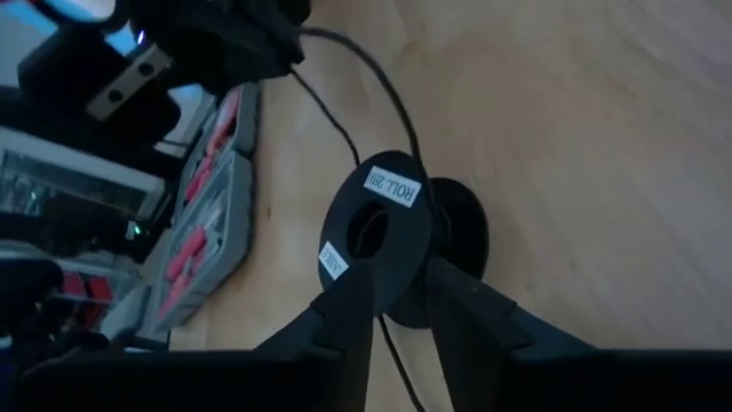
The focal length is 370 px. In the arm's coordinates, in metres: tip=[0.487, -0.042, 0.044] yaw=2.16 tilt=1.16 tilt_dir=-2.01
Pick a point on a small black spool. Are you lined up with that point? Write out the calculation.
Small black spool: at (394, 234)
Going straight down, the gripper lands at: (491, 300)
Offset right in the picture ~ -0.014 m
Offset up in the picture ~ 0.021 m
Picture right, in the arm's axes = (cos(yaw), sin(yaw)) = (cos(2.16), sin(2.16)) = (-0.556, 0.831)
Picture up, in the arm's axes = (-sin(yaw), cos(yaw)) = (-0.831, -0.556)
Move = offset right * picture right + offset up * picture up = -0.014 * (-0.556, 0.831) + 0.021 * (-0.831, -0.556) = (-0.010, -0.023) m
Goal = tip + move = (0.487, -0.042) + (-0.010, -0.023) = (0.477, -0.065) m
Length of the move = sqrt((-0.010)**2 + (-0.023)**2) = 0.025 m
Lined up (within 0.02 m)? 0.025 >= 0.02, so no
